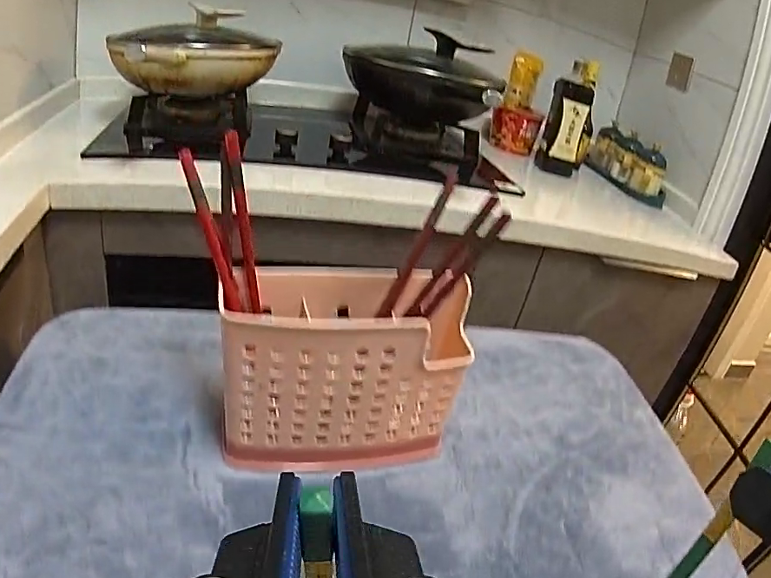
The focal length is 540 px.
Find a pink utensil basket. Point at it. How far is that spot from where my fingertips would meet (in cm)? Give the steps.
Where the fingertips would meet: at (315, 487), depth ≈ 13.1 cm
Pink utensil basket: at (322, 390), depth ≈ 37.5 cm
Forward = object depth − fingertip depth = 37.5 − 13.1 = 24.4 cm
Right of the fingertips ≈ 0.4 cm
Down from the fingertips ≈ -0.5 cm
Distance = √(forward² + right² + down²) = √(24.4² + 0.4² + (-0.5)²) = 24.4 cm
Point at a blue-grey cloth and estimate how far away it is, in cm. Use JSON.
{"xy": [95, 495], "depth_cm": 37.3}
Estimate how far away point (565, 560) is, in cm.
36.7
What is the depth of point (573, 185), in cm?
103.8
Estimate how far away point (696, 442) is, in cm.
156.9
